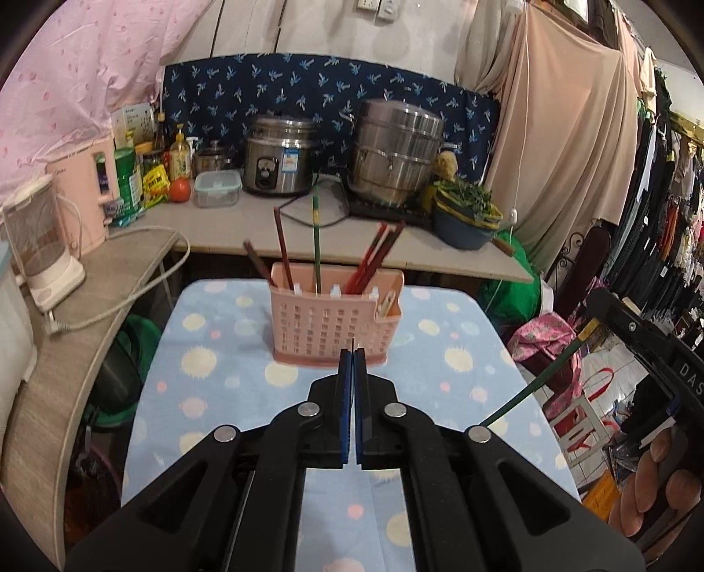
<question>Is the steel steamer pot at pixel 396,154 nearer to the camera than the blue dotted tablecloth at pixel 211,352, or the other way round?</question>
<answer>the blue dotted tablecloth</answer>
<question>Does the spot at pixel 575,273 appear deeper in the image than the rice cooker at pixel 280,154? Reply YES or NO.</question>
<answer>YES</answer>
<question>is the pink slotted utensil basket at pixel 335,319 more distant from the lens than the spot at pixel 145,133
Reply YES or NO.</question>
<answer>NO</answer>
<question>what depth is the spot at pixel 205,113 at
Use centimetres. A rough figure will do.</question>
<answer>82 centimetres</answer>
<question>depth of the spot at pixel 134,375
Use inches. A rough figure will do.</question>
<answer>19 inches</answer>
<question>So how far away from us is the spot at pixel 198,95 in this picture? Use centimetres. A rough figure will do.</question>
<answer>76 centimetres</answer>
